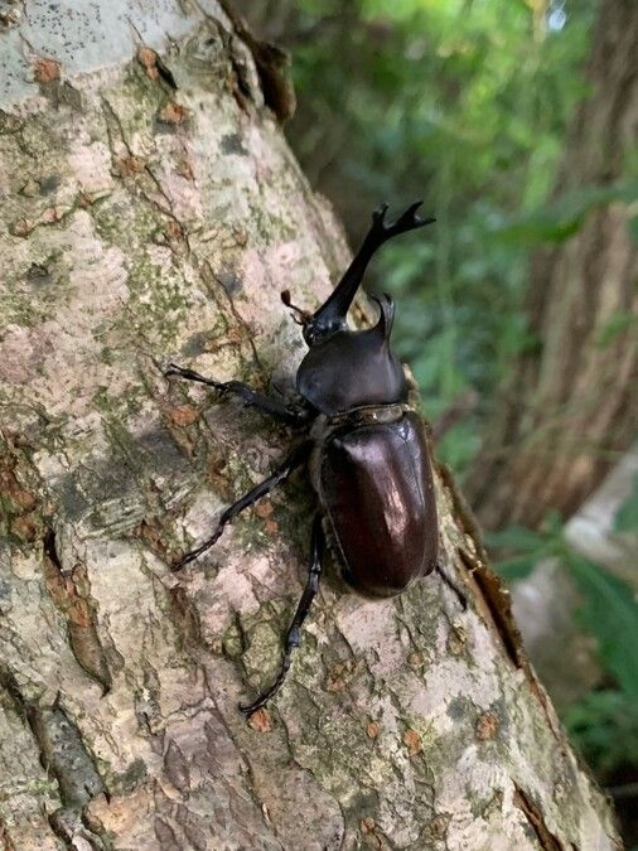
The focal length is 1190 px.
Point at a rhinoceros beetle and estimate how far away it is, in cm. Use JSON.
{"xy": [349, 448], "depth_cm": 22.6}
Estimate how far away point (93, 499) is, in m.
0.173
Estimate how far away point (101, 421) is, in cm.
17.4
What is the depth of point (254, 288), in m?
0.190
